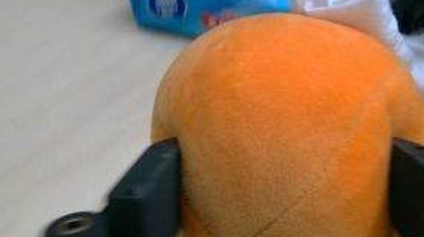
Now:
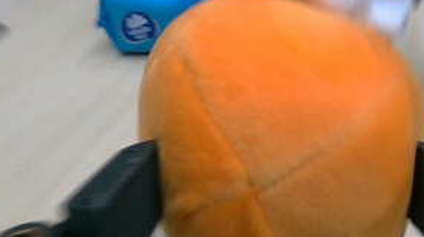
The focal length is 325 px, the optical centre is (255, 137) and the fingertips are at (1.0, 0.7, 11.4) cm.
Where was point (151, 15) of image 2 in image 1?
out of view
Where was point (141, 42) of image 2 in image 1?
[166, 17]
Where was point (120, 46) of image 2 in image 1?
[142, 19]
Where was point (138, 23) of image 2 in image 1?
out of view
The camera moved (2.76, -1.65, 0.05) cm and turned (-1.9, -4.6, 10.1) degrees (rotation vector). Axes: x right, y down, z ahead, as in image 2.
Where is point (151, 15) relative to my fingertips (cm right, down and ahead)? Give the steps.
In image 1: out of view, so can't triangulate
Depth ≈ 27.7 cm
Right of the camera = (x - centre x) * depth / focal length = (151 - 255) * 27.7 / 325 = -8.9 cm
Down from the camera = (y - centre y) * depth / focal length = (15 - 137) * 27.7 / 325 = -10.4 cm
Offset = (right, down, depth) - fingertips = (-8.9, -10.4, 27.7) - (1.0, 0.7, 11.4) = (-9.9, -11.1, 16.3) cm
Would the fingertips close on that exact spot? no
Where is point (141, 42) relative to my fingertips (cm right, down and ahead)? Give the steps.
In image 1: (166, 17)
Lens distortion: small
Corrected for the turn = (166, 17) rotated by (1.9, 4.6, -10.1) degrees = (172, 22)
Parallax in x = 172 - 141 = 31 px
Pixels from centre = 172 - 255 = -83 px
Depth = (focal length * move right - pixels from centre * move ahead) / parallax = (325 * 2.76 - (-83) * 0.05) / 31 = (897 - (-4.15)) / 31 = 901.15 / 31 = 29.1 cm
Right of the camera = (x - centre x) * depth / focal length = (141 - 255) * 29.1 / 325 = -10.2 cm
Down from the camera = (y - centre y) * depth / focal length = (42 - 137) * 29.1 / 325 = -8.5 cm
Offset = (right, down, depth) - fingertips = (-10.2, -8.5, 29.1) - (1.0, 0.7, 11.4) = (-11.2, -9.2, 17.7) cm
Would the fingertips close on that exact spot? no
